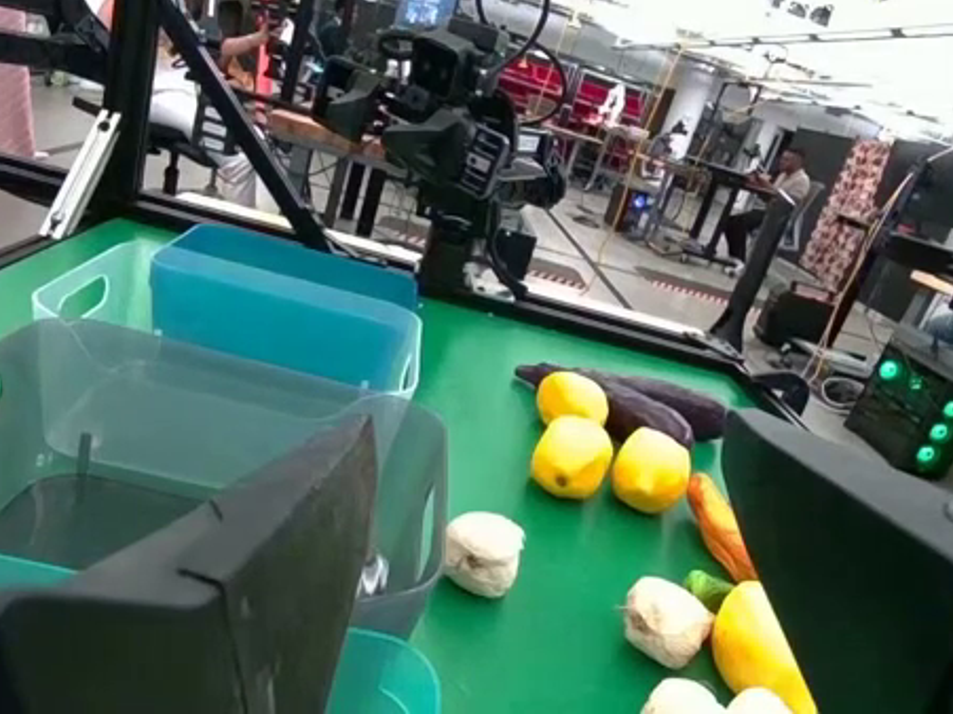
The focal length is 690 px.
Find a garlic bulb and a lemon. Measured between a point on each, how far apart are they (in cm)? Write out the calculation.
Garlic bulb: at (482, 552), depth ≈ 34.7 cm
Lemon: at (571, 396), depth ≈ 54.2 cm
Offset in the image plane ≈ 9.5 cm
Depth offset = 54.2 - 34.7 = 19.5 cm
Total distance = √(offset in the image plane² + depth offset²) = √(9.5² + 19.5²) = 21.7 cm
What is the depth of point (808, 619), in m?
0.083
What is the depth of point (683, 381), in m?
0.785
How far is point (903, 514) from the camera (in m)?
0.070
